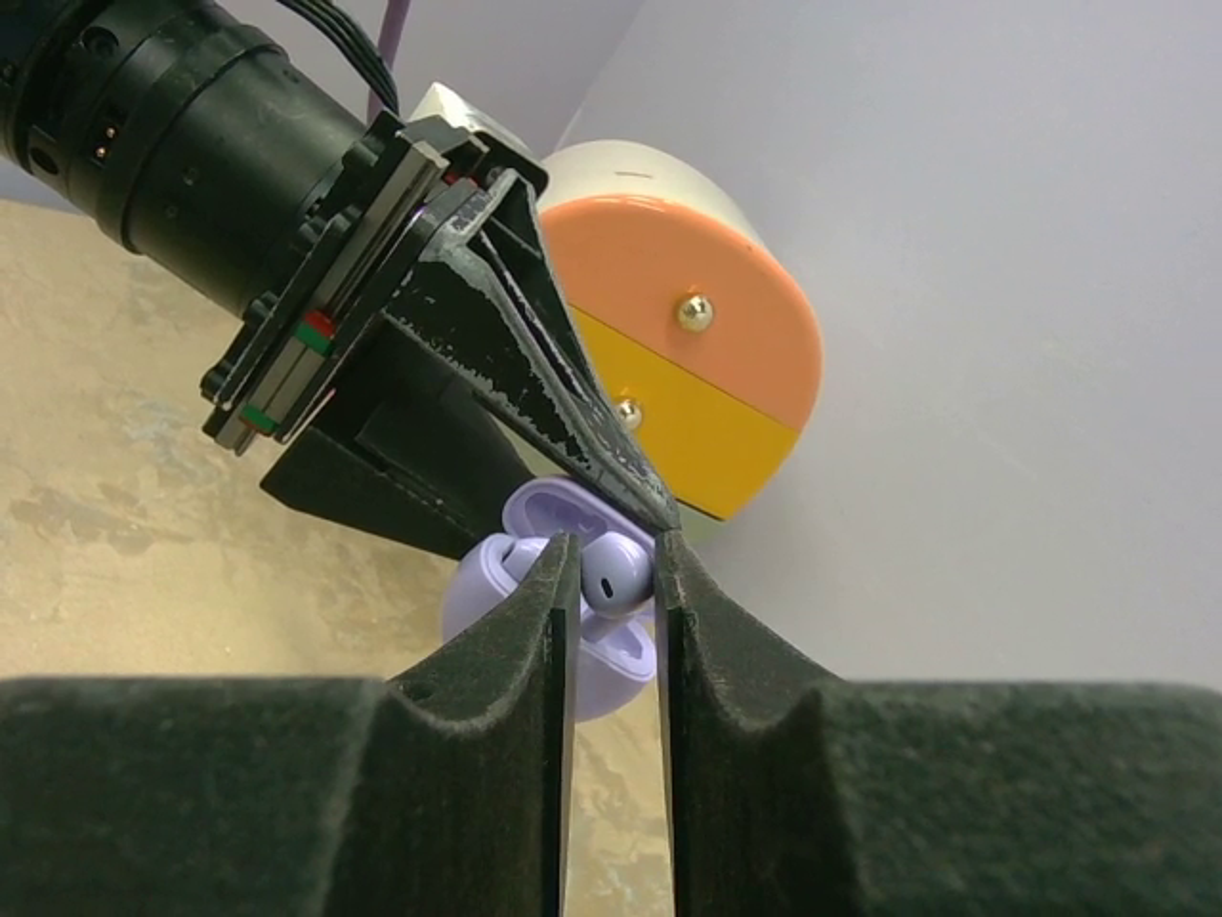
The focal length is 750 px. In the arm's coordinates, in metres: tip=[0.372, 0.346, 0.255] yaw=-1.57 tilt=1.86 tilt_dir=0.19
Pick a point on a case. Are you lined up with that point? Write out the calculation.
Case: pixel (615, 673)
Where the gripper would land if lowered straight down: below the image
Error right in the image ≈ 0.014 m
Error up in the image ≈ -0.007 m (measured in the arm's xy plane; from this camera angle, the point appears above the landing spot)
Image right, in the arm's axes = (cos(yaw), sin(yaw)) = (cos(-1.57), sin(-1.57)) = (0.001, -1.000)
Image up, in the arm's axes = (-sin(yaw), cos(yaw)) = (1.000, 0.001)
Move = error right × image right + error up × image up = 0.014 × (0.001, -1.000) + (-0.007) × (1.000, 0.001) = (-0.007, -0.014) m
New position = tip + move = (0.372, 0.346) + (-0.007, -0.014) = (0.365, 0.332) m
Length of the move = √((-0.007)² + (-0.014)²) = 0.016 m
Lined up (within 0.02 m)? 0.016 < 0.02, so yes
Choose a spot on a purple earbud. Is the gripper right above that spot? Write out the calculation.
Purple earbud: pixel (615, 570)
Where the gripper would land if lowered straight down: below the image
Error right in the image ≈ 0.001 m
Error up in the image ≈ -0.004 m
Image right, in the arm's axes = (cos(yaw), sin(yaw)) = (cos(-1.57), sin(-1.57)) = (0.001, -1.000)
Image up, in the arm's axes = (-sin(yaw), cos(yaw)) = (1.000, 0.001)
Move = error right × image right + error up × image up = 0.001 × (0.001, -1.000) + (-0.004) × (1.000, 0.001) = (-0.004, -0.001) m
New position = tip + move = (0.372, 0.346) + (-0.004, -0.001) = (0.368, 0.345) m
Length of the move = √((-0.004)² + (-0.001)²) = 0.004 m
Lined up (within 0.02 m)? 0.004 < 0.02, so yes
